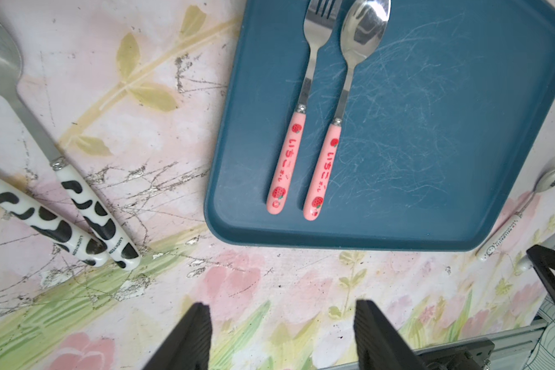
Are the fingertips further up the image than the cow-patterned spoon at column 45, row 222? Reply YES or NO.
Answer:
NO
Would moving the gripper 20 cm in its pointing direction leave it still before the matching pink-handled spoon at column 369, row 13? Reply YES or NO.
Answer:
NO
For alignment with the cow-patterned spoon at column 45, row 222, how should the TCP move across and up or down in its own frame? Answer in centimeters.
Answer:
14.9 cm left and 2.3 cm down
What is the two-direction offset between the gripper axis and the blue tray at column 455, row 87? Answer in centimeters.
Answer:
17.0 cm right and 2.4 cm up
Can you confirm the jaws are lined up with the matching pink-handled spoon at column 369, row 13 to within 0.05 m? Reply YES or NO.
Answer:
NO
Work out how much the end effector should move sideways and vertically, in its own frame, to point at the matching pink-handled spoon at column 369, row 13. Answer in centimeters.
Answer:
6.2 cm right and 8.6 cm up
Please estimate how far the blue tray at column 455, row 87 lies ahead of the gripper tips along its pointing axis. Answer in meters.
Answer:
0.213 m
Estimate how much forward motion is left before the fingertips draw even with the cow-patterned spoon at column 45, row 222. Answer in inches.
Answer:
3.0 in
